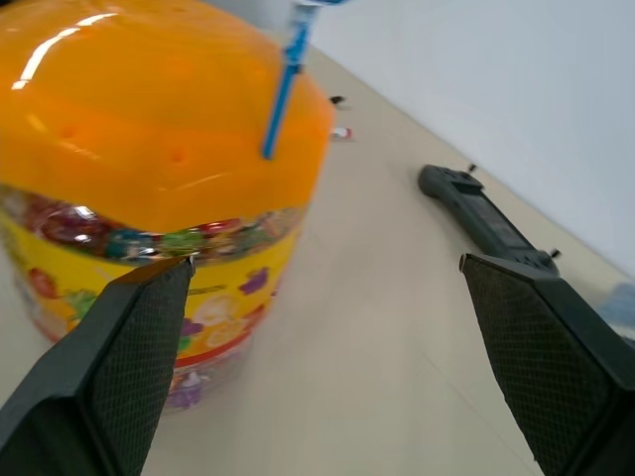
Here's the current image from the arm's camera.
Seen from the camera, the spot at pixel (150,237) lies at a depth of 5.0 inches.
The picture puts the jar at (149,109) at a depth of 4.4 inches.
Between the spot at pixel (256,378) and the spot at pixel (249,122), the one more in the foreground is the spot at pixel (249,122).
From where the picture was taken, the spot at pixel (136,143) is about 4.3 inches away.
